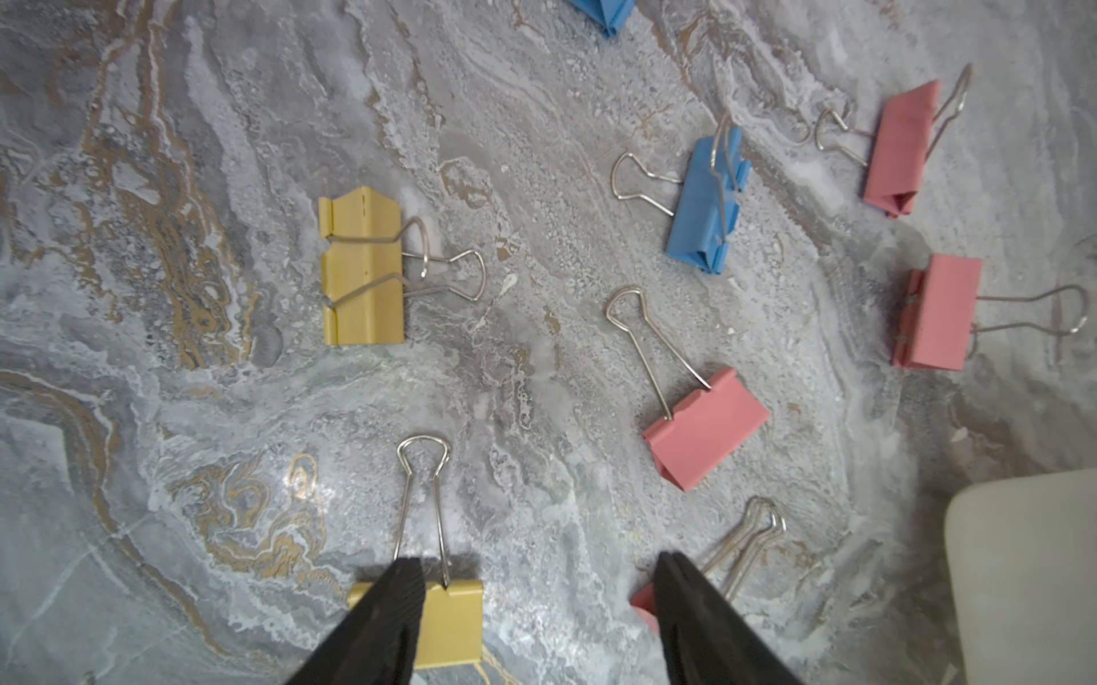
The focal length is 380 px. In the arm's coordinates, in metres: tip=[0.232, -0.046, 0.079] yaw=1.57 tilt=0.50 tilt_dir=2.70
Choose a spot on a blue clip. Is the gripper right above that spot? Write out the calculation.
Blue clip: at (706, 215)
Where the gripper would land: (502, 476)
Error right in the picture ≈ 0.081 m
Error up in the picture ≈ 0.100 m
Picture right, in the arm's axes = (cos(yaw), sin(yaw)) = (cos(1.57), sin(1.57)) = (0.001, 1.000)
Picture up, in the arm's axes = (-sin(yaw), cos(yaw)) = (-1.000, 0.001)
Move = error right · picture right + error up · picture up = 0.081 · (0.001, 1.000) + 0.100 · (-1.000, 0.001) = (-0.100, 0.081) m
Goal = tip + move = (0.232, -0.046) + (-0.100, 0.081) = (0.132, 0.035) m
Distance to move = √((-0.100)² + 0.081²) = 0.129 m
Lined up (within 0.02 m)? 0.129 ≥ 0.02, so no
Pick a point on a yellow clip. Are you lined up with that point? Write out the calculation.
Yellow clip: at (363, 319)
Where the gripper would land: (502, 476)
Error right in the picture ≈ -0.049 m
Error up in the picture ≈ 0.060 m
Picture right, in the arm's axes = (cos(yaw), sin(yaw)) = (cos(1.57), sin(1.57)) = (0.001, 1.000)
Picture up, in the arm's axes = (-sin(yaw), cos(yaw)) = (-1.000, 0.001)
Move = error right · picture right + error up · picture up = -0.049 · (0.001, 1.000) + 0.060 · (-1.000, 0.001) = (-0.060, -0.049) m
Goal = tip + move = (0.232, -0.046) + (-0.060, -0.049) = (0.172, -0.095) m
Distance to move = √((-0.060)² + (-0.049)²) = 0.077 m
Lined up (within 0.02 m)? 0.077 ≥ 0.02, so no
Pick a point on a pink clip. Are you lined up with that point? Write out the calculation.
Pink clip: at (943, 289)
Where the gripper would land: (502, 476)
Error right in the picture ≈ 0.204 m
Error up in the picture ≈ 0.074 m
Picture right, in the arm's axes = (cos(yaw), sin(yaw)) = (cos(1.57), sin(1.57)) = (0.001, 1.000)
Picture up, in the arm's axes = (-sin(yaw), cos(yaw)) = (-1.000, 0.001)
Move = error right · picture right + error up · picture up = 0.204 · (0.001, 1.000) + 0.074 · (-1.000, 0.001) = (-0.074, 0.204) m
Goal = tip + move = (0.232, -0.046) + (-0.074, 0.204) = (0.158, 0.158) m
Distance to move = √((-0.074)² + 0.204²) = 0.217 m
Lined up (within 0.02 m)? 0.217 ≥ 0.02, so no
